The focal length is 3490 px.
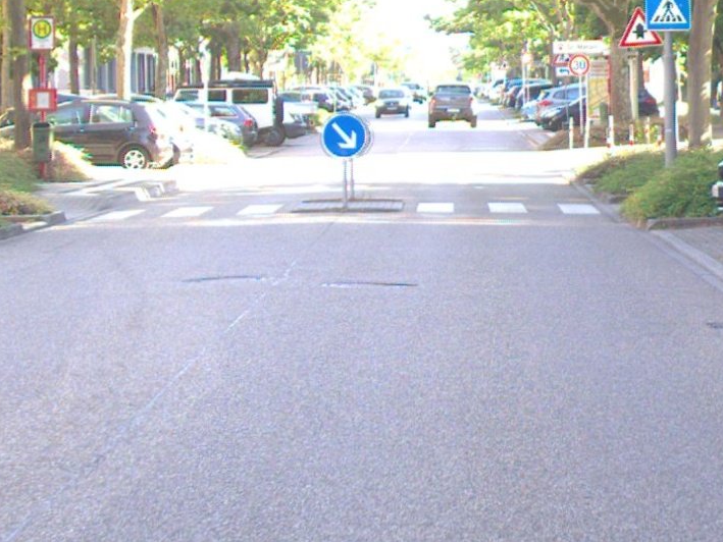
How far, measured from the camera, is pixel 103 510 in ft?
43.4

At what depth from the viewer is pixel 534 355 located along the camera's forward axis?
20.7 m

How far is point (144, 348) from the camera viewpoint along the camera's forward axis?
21.6 meters

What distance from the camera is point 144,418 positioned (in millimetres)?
17078

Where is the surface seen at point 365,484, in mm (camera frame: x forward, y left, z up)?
(14175, -19, -858)

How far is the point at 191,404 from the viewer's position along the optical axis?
17.6 m

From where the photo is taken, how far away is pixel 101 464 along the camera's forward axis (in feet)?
48.9

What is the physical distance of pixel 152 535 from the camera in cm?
1246

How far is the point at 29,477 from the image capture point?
14516 mm

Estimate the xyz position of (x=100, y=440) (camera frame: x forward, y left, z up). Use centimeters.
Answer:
(1594, 118, -76)

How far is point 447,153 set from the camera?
4758 cm
